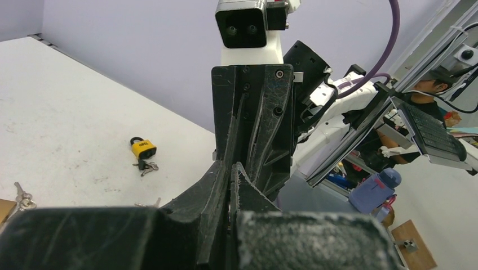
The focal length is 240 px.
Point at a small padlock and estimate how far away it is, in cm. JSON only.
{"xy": [143, 149], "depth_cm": 56.9}
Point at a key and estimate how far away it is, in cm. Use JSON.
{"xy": [23, 195], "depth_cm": 39.6}
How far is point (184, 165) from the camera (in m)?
0.639
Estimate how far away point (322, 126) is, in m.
0.520
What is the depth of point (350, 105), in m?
0.439
